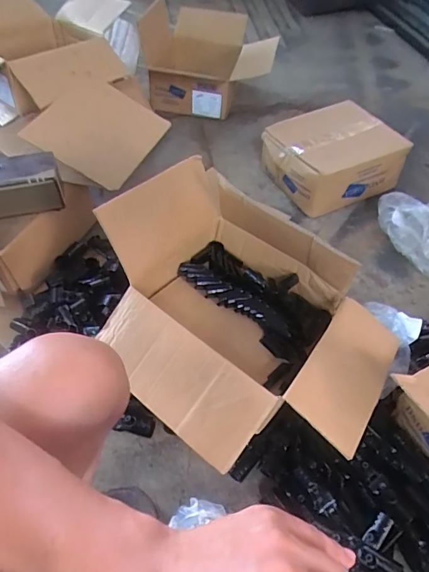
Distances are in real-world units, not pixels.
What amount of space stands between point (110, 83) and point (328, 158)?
30.45 inches

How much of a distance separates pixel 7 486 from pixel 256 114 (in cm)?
162.8

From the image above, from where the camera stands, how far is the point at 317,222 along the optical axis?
1136 millimetres

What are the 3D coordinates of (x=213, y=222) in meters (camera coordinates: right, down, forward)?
(-0.002, -0.135, 0.862)

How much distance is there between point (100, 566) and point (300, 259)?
0.649 metres

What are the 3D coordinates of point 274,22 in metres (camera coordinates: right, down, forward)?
(0.275, -1.206, 1.866)

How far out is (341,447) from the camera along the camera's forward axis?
0.611m

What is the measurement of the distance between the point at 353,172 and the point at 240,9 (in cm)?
99.6

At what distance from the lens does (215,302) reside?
81.5cm

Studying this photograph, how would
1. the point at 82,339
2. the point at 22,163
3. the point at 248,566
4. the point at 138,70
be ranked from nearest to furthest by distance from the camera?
the point at 248,566 < the point at 82,339 < the point at 22,163 < the point at 138,70

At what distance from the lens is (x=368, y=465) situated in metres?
0.667

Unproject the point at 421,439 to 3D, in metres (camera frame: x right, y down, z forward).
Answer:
(0.346, 0.256, 0.682)

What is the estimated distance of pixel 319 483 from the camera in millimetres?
672

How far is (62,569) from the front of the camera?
230mm

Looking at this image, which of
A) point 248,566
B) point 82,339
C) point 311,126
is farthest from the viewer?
point 311,126

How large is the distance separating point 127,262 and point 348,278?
1.306ft

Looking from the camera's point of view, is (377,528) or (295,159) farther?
(295,159)

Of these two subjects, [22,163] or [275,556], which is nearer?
[275,556]

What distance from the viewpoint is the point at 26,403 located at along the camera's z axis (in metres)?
0.334

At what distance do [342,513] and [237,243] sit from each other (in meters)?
0.534

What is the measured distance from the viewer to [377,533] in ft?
2.008

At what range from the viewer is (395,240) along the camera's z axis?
1.037m

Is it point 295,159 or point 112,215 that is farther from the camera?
point 295,159
